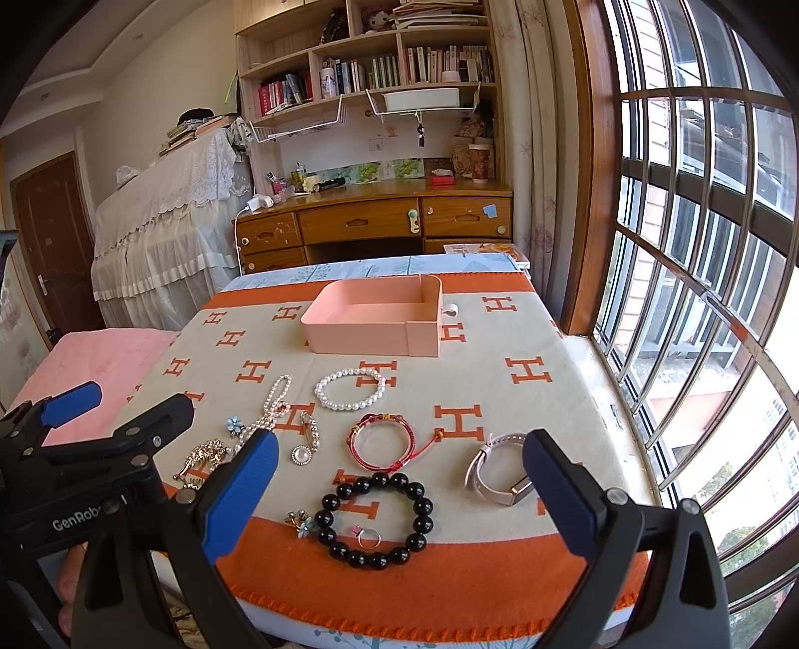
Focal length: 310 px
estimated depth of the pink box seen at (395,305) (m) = 0.467
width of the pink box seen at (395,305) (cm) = 18.8
